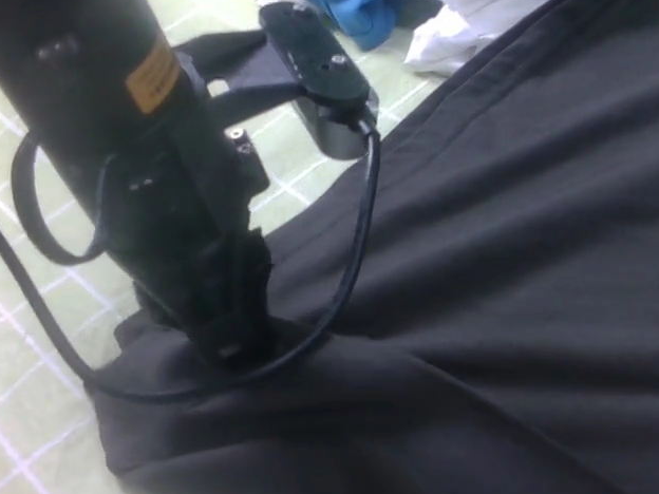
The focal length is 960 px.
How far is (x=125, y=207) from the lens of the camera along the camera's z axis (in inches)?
13.74

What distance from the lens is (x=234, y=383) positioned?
433mm

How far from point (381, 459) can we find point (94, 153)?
17.7 cm

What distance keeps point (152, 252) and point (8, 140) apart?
29.9cm

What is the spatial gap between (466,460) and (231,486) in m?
0.103

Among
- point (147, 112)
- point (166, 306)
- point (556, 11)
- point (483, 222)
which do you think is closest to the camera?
point (147, 112)

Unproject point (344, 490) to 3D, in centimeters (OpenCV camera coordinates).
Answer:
(0.6, 10.5, 40.9)

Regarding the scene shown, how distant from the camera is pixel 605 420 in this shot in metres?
0.404

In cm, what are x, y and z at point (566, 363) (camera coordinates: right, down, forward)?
(10.8, 5.3, 42.6)

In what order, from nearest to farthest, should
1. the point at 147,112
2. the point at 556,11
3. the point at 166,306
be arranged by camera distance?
the point at 147,112 → the point at 166,306 → the point at 556,11

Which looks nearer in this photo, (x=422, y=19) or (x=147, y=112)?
(x=147, y=112)

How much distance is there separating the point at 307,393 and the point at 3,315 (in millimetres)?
183

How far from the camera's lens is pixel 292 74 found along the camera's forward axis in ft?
1.245

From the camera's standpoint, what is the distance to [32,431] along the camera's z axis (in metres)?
0.470

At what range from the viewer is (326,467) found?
418 millimetres

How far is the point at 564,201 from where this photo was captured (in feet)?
1.600

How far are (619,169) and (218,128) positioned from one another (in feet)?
0.758

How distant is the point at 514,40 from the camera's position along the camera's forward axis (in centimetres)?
57.1

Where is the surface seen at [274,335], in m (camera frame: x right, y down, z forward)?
(-0.025, 0.041, 0.443)

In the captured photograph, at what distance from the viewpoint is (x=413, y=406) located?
0.427 metres

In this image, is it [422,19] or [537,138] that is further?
[422,19]

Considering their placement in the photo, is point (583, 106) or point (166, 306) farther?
point (583, 106)

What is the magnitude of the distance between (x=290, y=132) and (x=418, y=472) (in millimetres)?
244
